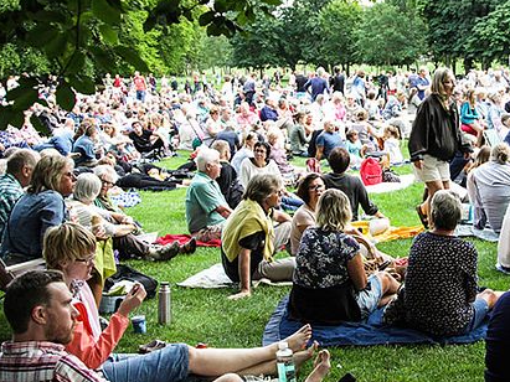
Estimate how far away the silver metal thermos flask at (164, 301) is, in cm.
685.5
